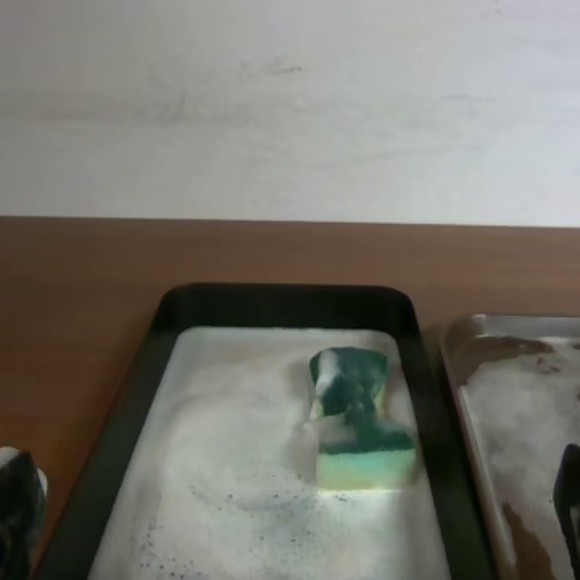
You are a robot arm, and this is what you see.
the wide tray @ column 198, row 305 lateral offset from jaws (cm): left by 8
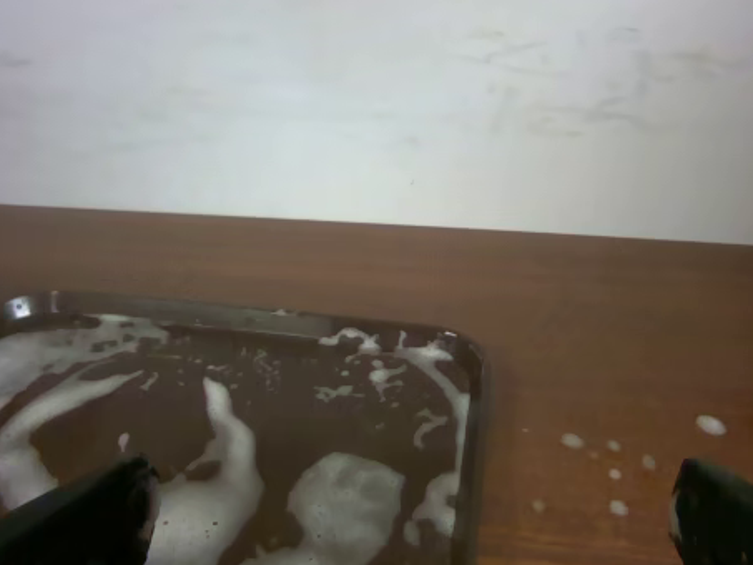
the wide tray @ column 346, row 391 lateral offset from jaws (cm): left by 5
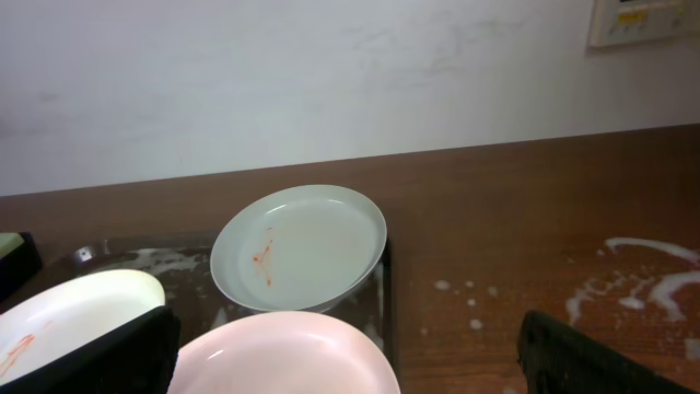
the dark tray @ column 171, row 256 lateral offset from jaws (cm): left by 22
